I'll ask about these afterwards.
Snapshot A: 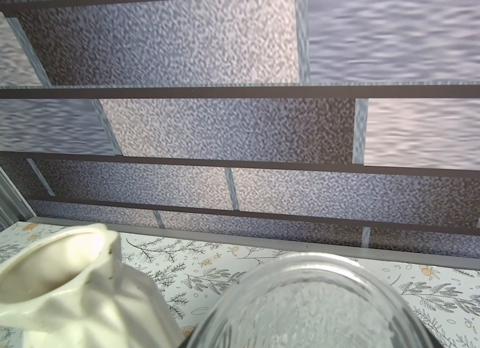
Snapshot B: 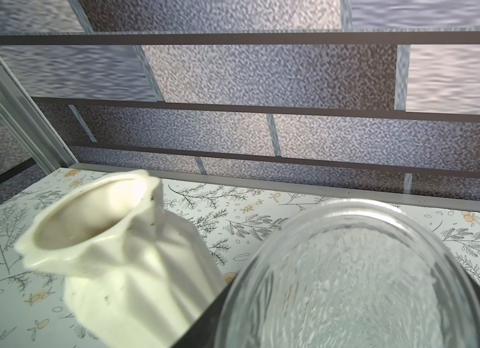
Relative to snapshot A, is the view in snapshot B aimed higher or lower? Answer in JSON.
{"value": "lower"}
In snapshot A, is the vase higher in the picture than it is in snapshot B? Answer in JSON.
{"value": "no"}
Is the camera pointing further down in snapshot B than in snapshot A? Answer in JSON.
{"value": "yes"}
